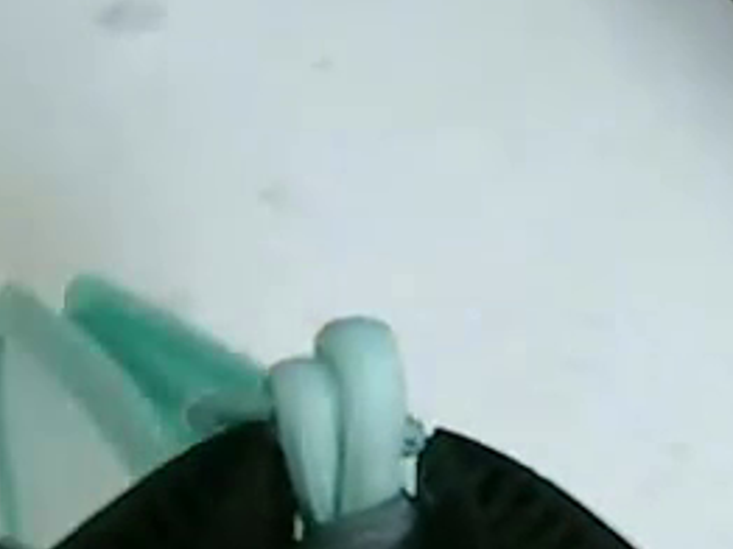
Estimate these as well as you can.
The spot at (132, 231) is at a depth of 40.7cm.
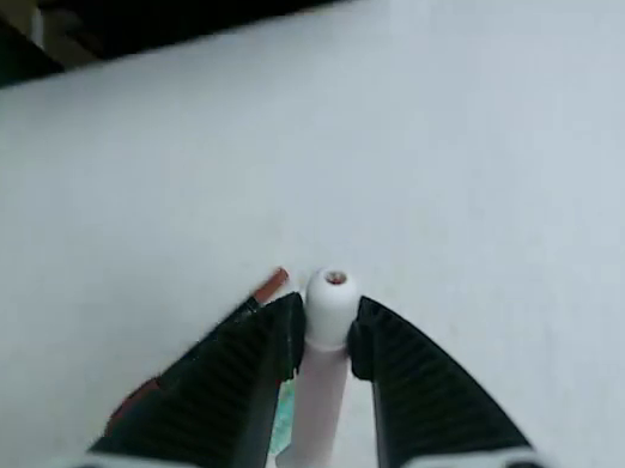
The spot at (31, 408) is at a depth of 36.2cm.
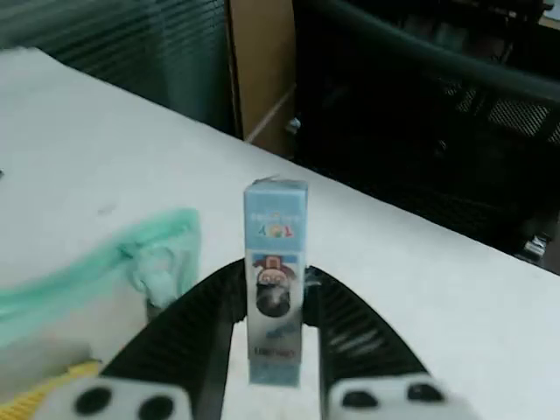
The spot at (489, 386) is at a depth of 36.7cm.
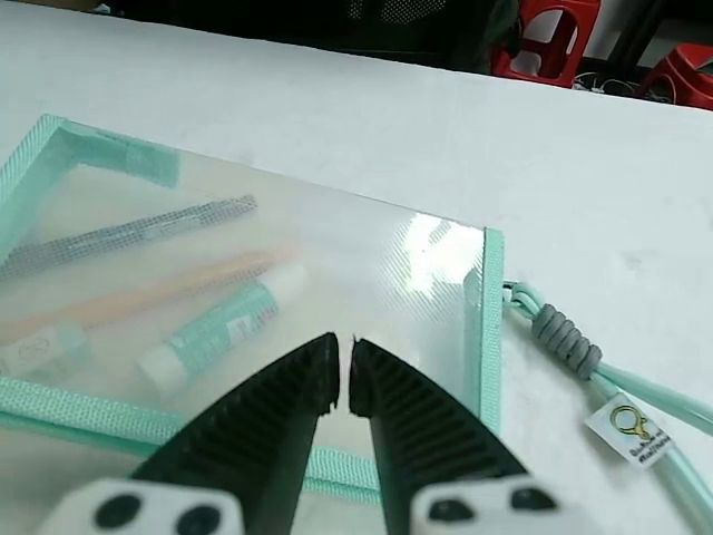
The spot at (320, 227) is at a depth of 27.9cm.
